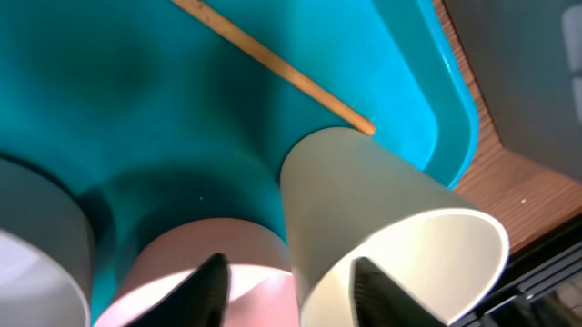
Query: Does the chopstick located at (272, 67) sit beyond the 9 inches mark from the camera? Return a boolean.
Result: False
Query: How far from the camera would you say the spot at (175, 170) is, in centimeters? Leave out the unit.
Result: 14.9
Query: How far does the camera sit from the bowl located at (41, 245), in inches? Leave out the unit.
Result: 4.2
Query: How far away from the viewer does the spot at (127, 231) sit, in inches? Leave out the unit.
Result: 6.3
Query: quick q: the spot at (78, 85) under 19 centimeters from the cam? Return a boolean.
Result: True
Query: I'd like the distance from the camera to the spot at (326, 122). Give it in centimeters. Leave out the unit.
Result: 15.3
